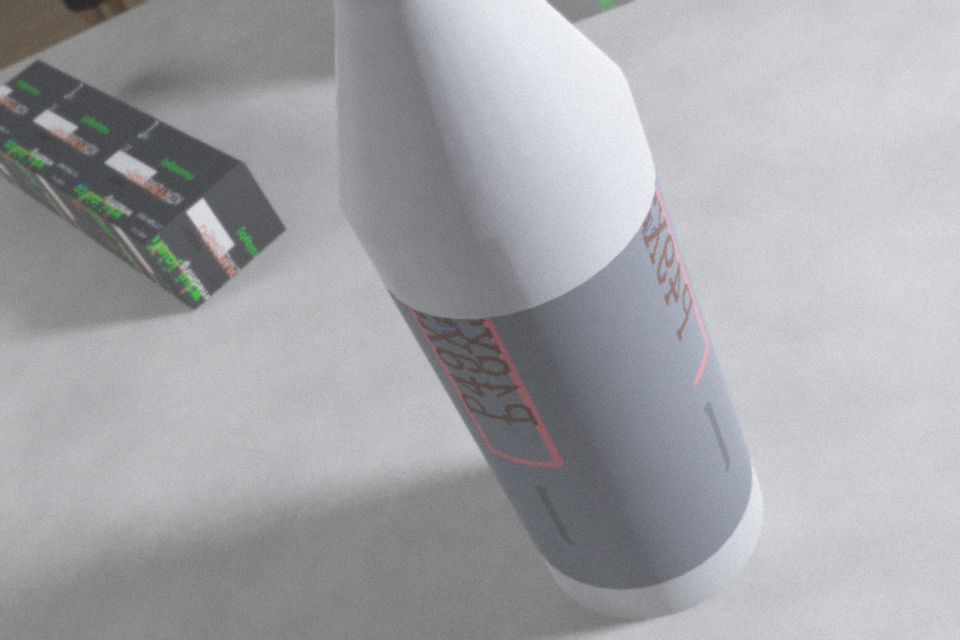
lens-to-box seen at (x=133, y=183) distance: 46.7 centimeters
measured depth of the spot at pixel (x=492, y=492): 35.1 centimeters
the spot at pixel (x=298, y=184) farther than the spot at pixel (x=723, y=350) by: 13.7 centimeters
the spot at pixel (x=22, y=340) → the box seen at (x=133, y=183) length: 8.2 centimeters
